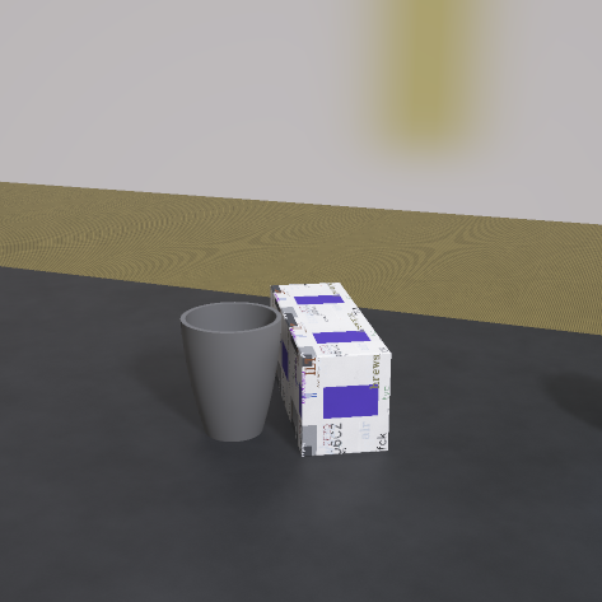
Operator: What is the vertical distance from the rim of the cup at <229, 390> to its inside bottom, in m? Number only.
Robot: 0.070
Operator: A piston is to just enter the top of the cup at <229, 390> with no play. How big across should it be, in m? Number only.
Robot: 0.057
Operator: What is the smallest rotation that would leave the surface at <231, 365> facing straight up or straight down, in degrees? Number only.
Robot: 83
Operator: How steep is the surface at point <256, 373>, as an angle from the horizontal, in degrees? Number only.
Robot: 82
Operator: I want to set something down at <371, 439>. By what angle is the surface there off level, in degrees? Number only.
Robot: 90
